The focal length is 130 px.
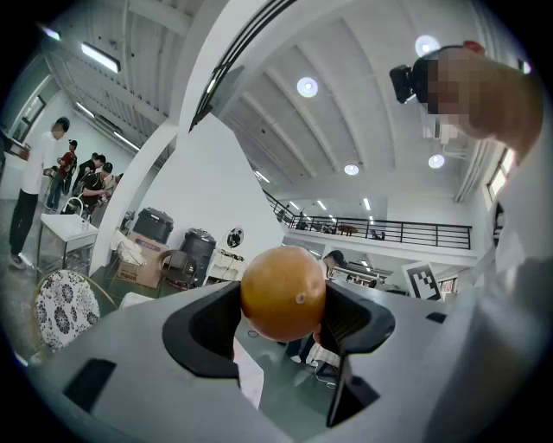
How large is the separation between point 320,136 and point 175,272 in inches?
234.58

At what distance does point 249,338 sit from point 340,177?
22.673ft

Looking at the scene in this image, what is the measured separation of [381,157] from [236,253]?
6292 millimetres

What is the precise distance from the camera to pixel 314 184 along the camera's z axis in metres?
7.012

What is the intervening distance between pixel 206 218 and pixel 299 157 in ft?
16.902

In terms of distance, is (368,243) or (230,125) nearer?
(368,243)

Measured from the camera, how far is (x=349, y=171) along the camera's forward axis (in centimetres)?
414.6

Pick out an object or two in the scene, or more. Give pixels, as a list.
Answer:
- orange [282, 293]

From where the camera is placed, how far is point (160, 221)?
1.476 metres

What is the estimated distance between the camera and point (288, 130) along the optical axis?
4855 mm

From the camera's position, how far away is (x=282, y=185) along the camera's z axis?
8.685 metres

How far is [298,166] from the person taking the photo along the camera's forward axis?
21.774 feet

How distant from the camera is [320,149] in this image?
5.245 metres

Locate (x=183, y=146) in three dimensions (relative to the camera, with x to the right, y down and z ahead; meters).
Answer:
(-1.906, -1.476, 2.071)

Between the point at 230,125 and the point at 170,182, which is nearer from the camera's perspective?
the point at 170,182

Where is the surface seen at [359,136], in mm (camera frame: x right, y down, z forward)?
(2951, -3096, 3879)

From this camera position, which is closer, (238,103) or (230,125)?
(238,103)

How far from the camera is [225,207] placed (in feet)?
9.426
